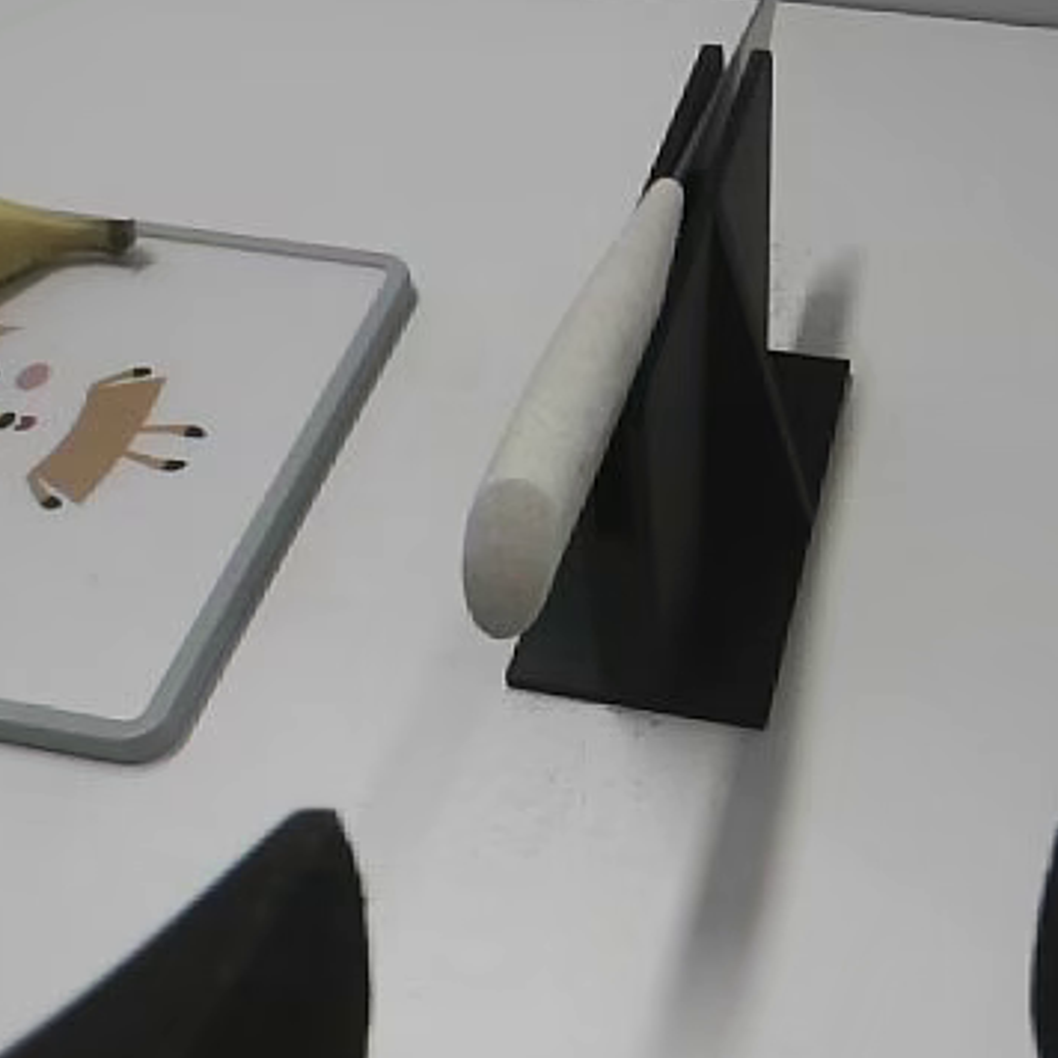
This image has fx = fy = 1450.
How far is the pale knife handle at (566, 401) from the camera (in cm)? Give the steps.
Real size ≈ 1.8 cm
Endpoints: (530, 387), (613, 421)
Size in the image = √((613 − 530)² + (421 − 387)²) = 90 px
Distance from the camera = focal length × real size ÷ size in the image = 1450 × 1.8 ÷ 90 = 29.0 cm
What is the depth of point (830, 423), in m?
0.493
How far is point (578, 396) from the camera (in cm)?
29.5
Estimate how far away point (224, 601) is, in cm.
44.3
